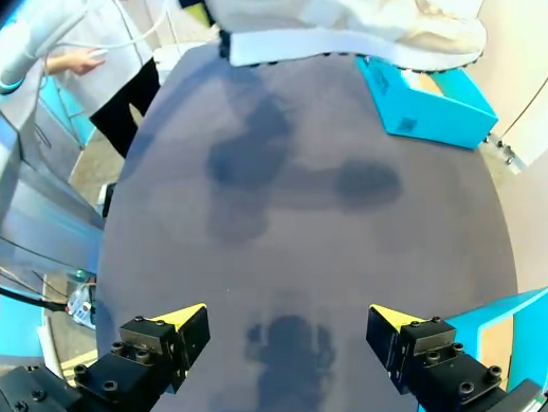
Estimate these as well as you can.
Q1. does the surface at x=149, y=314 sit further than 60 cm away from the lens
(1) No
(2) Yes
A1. 1

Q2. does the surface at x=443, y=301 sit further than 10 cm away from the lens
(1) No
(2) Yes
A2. 2

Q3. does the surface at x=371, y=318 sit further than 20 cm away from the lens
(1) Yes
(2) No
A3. 2

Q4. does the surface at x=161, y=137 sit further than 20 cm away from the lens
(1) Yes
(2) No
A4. 1

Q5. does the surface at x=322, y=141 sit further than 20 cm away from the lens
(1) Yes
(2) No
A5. 1

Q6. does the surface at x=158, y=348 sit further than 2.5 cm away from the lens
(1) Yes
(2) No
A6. 1

